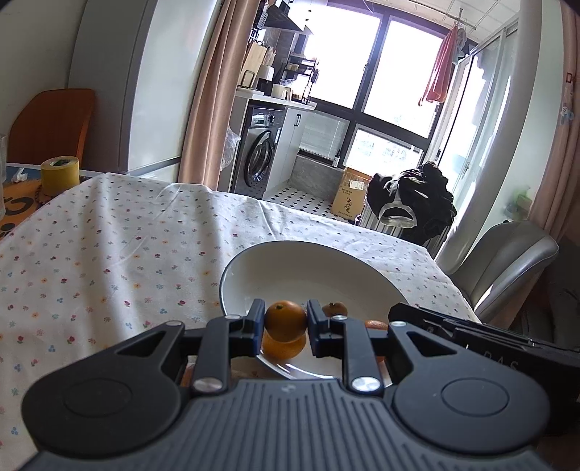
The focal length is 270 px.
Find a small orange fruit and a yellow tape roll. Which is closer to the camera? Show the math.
Small orange fruit: pixel (285, 322), depth ≈ 12.7 cm
Yellow tape roll: pixel (63, 175), depth ≈ 32.9 cm
Comparison: 12.7 < 32.9
Closer: small orange fruit
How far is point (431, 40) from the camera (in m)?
1.828
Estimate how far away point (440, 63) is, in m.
1.486
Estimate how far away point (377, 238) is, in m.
0.514
